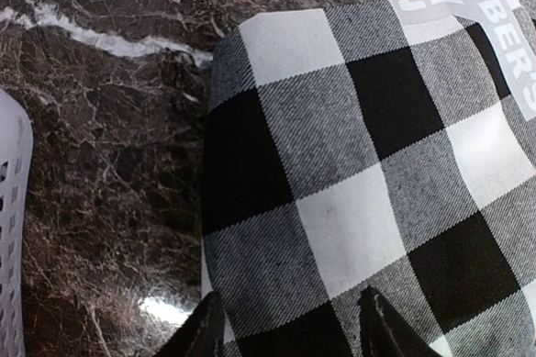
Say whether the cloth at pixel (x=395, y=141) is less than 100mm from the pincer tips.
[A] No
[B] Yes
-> [B]
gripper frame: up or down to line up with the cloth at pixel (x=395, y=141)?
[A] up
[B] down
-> [A]
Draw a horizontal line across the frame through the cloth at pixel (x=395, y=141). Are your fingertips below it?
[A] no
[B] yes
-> [B]
